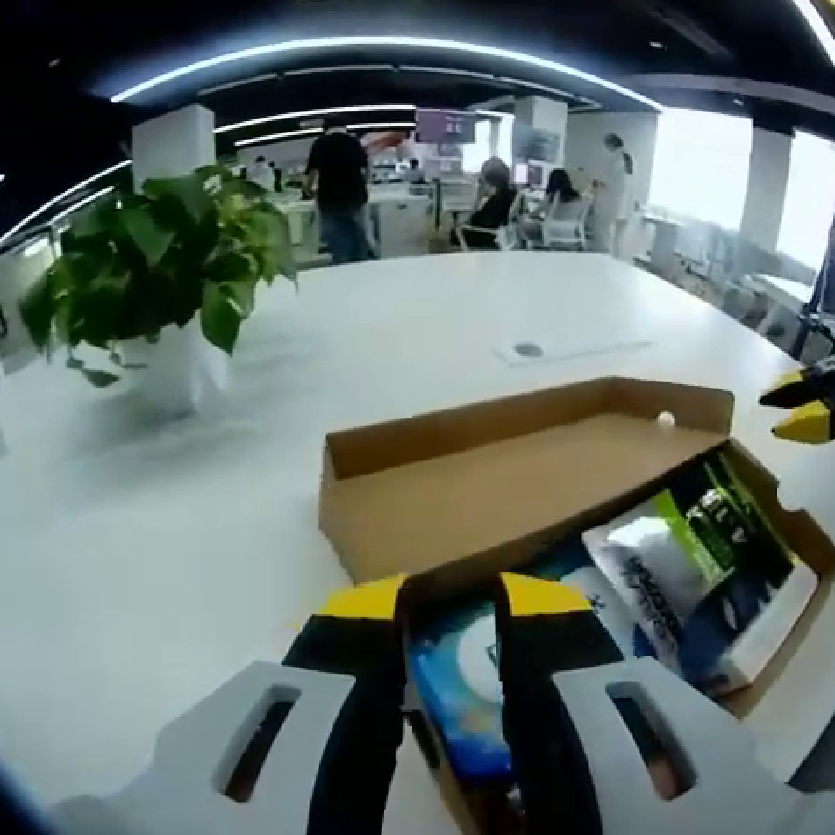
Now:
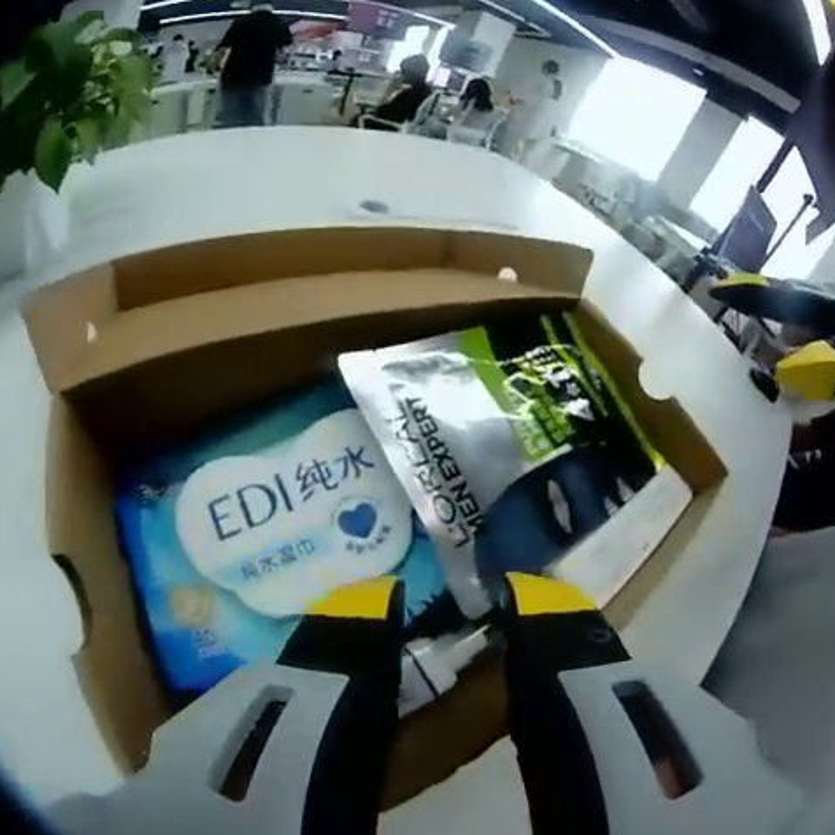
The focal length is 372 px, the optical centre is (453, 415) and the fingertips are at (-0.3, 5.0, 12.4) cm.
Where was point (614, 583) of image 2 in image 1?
[763, 660]
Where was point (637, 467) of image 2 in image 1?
[780, 567]
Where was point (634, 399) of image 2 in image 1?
[773, 514]
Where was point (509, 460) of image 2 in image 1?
[696, 587]
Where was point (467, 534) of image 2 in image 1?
[673, 645]
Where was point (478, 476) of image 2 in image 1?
[677, 603]
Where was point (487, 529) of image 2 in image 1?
[682, 639]
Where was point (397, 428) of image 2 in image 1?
[626, 580]
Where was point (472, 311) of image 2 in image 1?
[661, 479]
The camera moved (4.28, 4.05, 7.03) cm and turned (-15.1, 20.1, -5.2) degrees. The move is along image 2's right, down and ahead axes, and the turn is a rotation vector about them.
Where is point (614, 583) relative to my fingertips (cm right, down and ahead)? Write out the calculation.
Same point in image 1: (763, 660)
Lens distortion: too large to triangulate
Estimated depth ≈ 13.6 cm
Right of the camera ≈ 6.9 cm
Down from the camera ≈ 7.2 cm
From the fingertips = (right, down, depth) - fingertips = (6.9, 7.2, 13.6) - (-0.3, 5.0, 12.4) = (7.2, 2.2, 1.2) cm
Between the fingers? no
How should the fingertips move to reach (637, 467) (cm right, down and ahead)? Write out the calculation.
Same point in image 1: (780, 567)
Lens distortion: too large to triangulate
Estimated depth ≈ 19.2 cm
Right of the camera ≈ 10.5 cm
Down from the camera ≈ 3.0 cm
From the fingertips = (right, down, depth) - fingertips = (10.5, 3.0, 19.2) - (-0.3, 5.0, 12.4) = (10.8, -2.0, 6.8) cm
Between the fingers? no
